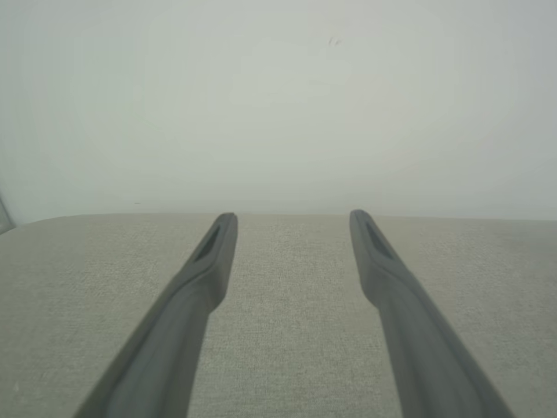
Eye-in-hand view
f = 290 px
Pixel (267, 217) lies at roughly 45 cm from the camera.
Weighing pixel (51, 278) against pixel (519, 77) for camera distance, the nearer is pixel (51, 278).
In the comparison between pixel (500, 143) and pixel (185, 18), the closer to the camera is pixel (185, 18).
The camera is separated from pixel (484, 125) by 53 cm.
